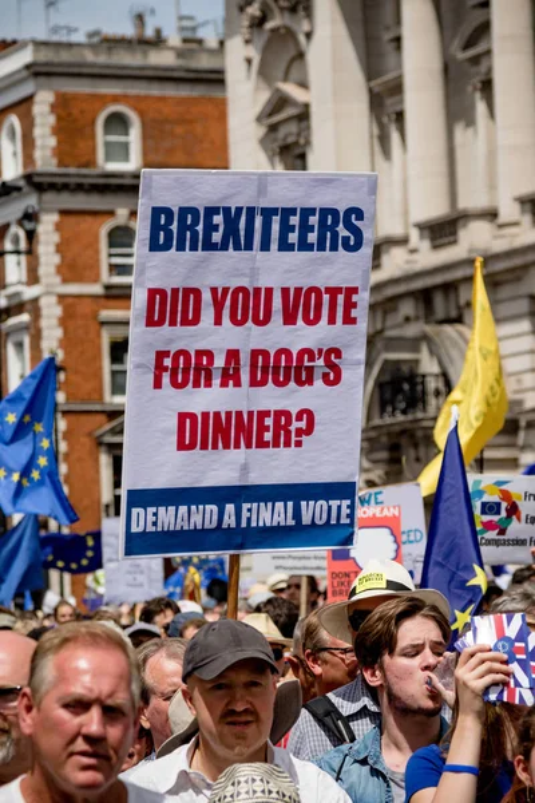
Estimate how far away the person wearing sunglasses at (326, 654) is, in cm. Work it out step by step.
Edges: (315, 612), (339, 688)
True span ≈ 31.0 cm
Span in the image = √((339 - 315)² + (688 - 612)²) = 80 px
Focal length ≈ 2260 px
Depth = focal length · true span / span in the image = 2260 · 31.0 / 80 = 875.8 cm
